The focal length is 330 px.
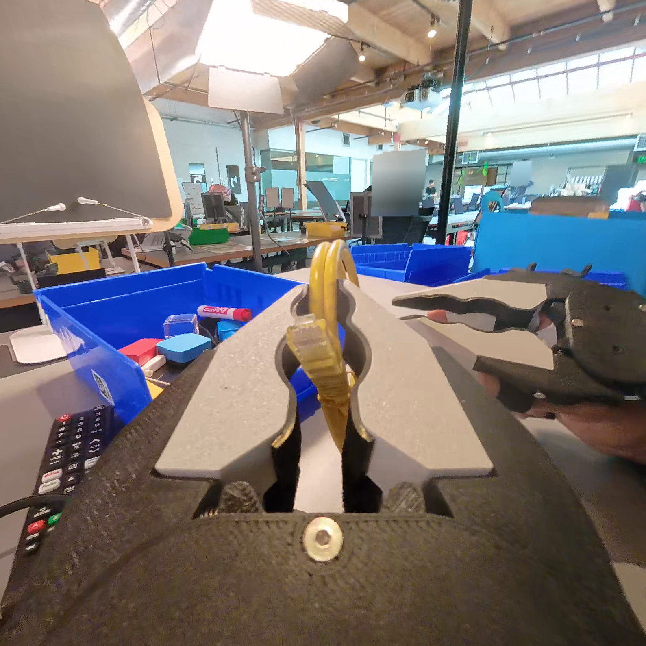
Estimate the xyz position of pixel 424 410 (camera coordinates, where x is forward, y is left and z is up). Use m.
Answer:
(0.076, -0.023, -0.020)

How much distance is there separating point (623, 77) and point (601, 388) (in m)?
6.890

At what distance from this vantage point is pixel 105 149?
1.730 feet

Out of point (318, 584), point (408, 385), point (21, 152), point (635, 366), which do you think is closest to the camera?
point (318, 584)

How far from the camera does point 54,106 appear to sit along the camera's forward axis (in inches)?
19.31

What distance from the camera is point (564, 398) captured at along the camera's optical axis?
7.23 inches

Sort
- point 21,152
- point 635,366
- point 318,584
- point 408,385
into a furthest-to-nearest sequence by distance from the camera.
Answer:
point 21,152 > point 635,366 > point 408,385 > point 318,584

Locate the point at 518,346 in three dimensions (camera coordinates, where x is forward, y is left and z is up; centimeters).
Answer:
(20.1, -11.9, -1.4)

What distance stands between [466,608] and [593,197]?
1.222m

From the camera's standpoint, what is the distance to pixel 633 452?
216 mm

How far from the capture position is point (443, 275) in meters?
0.877

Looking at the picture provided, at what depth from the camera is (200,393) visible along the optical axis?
8.0cm

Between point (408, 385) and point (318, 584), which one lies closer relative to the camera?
point (318, 584)

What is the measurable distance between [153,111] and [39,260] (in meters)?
1.681

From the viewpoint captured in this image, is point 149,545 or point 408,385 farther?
point 408,385

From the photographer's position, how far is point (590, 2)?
4.149 m

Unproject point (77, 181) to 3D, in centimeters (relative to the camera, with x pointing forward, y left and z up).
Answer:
(50.3, 38.0, 21.9)

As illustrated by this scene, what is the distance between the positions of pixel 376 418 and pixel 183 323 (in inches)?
16.64

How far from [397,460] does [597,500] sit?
250mm

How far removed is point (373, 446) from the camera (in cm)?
7.0

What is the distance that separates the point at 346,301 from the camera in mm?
120

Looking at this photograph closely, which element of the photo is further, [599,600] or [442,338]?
[442,338]

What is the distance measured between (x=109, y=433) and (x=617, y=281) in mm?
921
